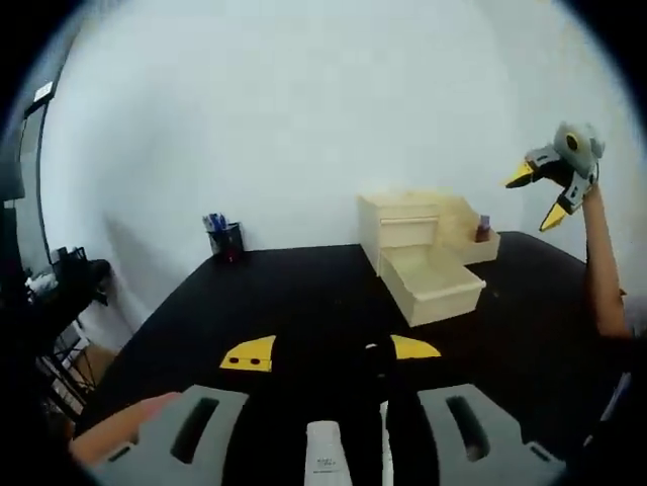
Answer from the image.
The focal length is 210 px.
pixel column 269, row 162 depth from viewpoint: 0.537m
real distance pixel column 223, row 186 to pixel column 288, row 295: 0.381m
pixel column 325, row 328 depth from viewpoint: 0.292m
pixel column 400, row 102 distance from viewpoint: 0.492m
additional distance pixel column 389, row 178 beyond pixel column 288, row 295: 0.185m
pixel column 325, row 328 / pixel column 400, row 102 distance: 0.600m
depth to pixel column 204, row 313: 0.322m
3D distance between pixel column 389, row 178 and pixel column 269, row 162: 0.336m
